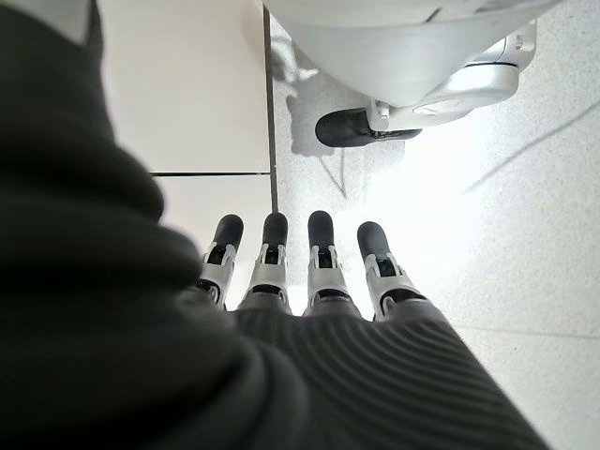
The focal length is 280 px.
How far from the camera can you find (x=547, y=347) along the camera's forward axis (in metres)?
0.465

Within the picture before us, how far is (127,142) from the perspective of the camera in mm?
214

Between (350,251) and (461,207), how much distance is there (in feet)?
0.670

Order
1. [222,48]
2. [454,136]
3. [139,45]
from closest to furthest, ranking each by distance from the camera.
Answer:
[139,45], [222,48], [454,136]

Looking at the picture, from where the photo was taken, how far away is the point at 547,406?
1.542 feet

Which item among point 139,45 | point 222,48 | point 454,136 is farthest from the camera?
point 454,136

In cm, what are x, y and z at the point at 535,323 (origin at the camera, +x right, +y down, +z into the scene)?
(44.8, 16.9, 46.8)

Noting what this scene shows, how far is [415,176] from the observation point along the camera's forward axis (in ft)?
1.626

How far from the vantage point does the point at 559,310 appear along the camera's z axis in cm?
45.5

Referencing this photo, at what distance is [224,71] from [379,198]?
0.337 m

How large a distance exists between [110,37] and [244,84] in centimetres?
21.6

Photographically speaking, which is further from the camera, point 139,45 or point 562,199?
point 562,199

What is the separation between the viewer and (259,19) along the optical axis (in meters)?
0.435

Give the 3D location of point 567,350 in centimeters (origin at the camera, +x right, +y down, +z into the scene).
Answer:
(49.8, 21.2, 45.5)

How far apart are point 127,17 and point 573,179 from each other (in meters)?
0.629

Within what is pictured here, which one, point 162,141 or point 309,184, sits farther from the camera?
point 309,184

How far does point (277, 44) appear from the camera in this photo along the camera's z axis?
0.522m

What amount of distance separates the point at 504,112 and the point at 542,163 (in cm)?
10.2

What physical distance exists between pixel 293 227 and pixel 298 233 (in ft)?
0.053

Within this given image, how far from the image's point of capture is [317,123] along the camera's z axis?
0.517 m

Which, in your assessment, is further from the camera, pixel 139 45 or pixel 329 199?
pixel 329 199

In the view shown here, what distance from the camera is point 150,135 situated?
235 millimetres

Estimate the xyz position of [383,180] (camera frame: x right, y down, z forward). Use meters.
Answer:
(0.200, -0.083, 0.510)
